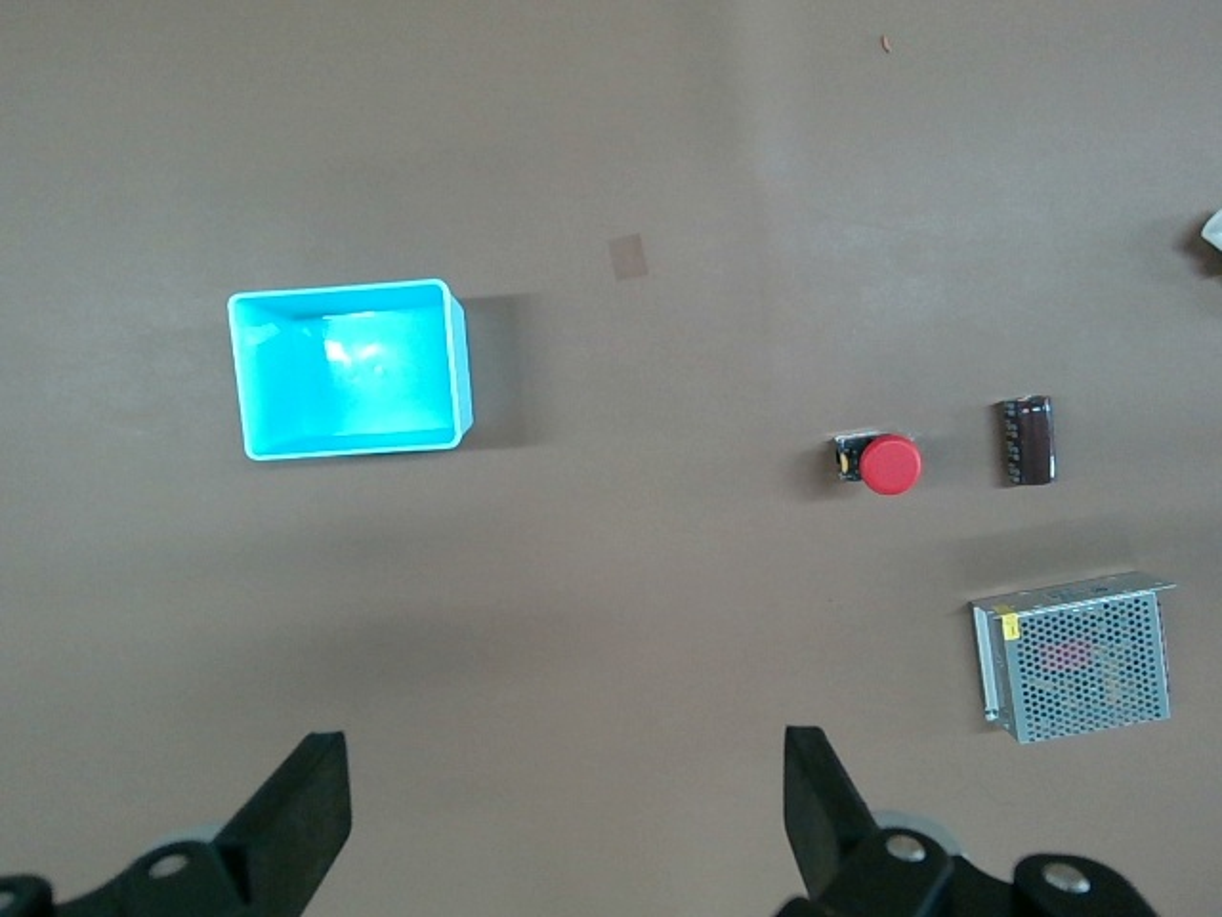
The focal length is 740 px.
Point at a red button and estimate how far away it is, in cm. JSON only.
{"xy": [888, 467], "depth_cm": 47.0}
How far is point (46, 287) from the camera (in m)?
0.54
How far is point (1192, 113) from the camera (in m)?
0.51
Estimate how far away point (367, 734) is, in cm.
57.7
